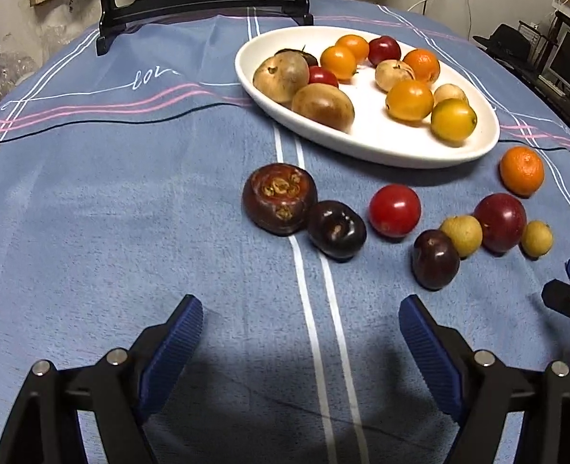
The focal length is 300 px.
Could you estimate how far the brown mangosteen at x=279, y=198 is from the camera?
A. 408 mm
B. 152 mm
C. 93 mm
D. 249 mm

B

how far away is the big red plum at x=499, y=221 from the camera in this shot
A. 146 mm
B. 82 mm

A

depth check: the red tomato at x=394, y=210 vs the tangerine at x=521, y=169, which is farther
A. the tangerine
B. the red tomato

A

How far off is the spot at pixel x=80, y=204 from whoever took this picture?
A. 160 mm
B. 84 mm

A

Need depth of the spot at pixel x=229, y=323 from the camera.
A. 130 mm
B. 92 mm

A

